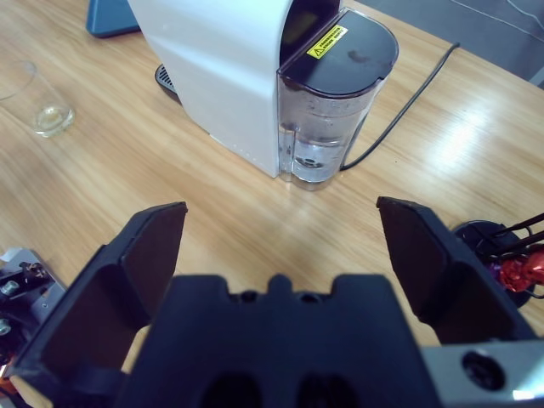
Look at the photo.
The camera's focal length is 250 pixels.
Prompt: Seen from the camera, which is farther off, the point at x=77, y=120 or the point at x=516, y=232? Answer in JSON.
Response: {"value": "point at x=77, y=120"}

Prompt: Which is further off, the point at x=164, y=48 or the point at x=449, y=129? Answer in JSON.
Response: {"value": "point at x=449, y=129"}

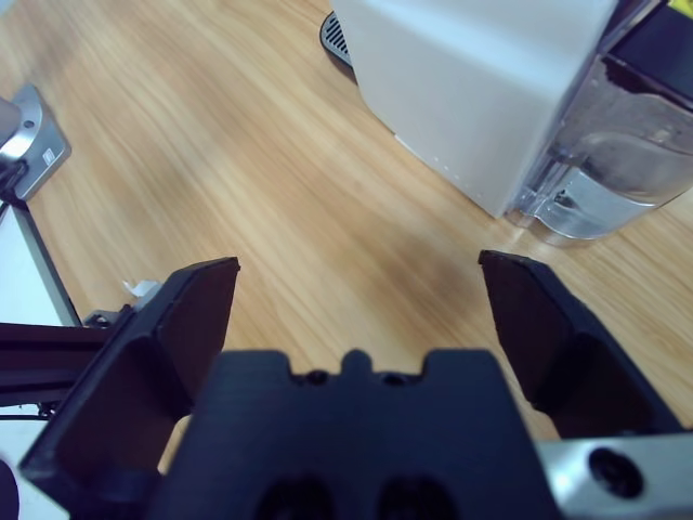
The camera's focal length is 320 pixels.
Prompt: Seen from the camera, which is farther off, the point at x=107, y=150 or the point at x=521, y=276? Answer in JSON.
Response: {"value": "point at x=107, y=150"}

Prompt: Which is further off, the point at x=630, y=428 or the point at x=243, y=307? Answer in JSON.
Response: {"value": "point at x=243, y=307"}

